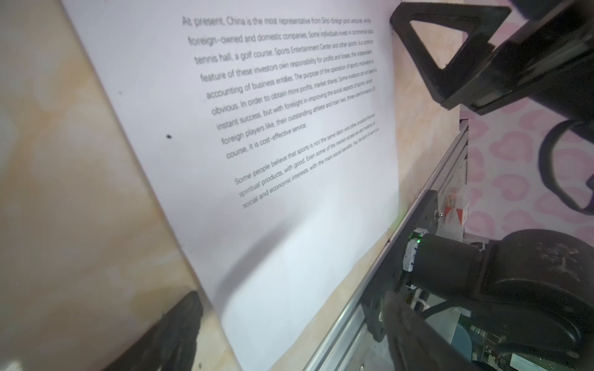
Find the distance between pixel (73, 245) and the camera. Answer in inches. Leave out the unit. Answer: 2.7
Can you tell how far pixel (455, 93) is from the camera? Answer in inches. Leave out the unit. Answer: 6.0
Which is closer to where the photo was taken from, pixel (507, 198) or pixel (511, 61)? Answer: pixel (511, 61)
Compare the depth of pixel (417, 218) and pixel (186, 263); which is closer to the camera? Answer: pixel (186, 263)
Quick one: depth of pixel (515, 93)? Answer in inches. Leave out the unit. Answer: 4.7
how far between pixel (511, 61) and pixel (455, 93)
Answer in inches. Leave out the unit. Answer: 1.4
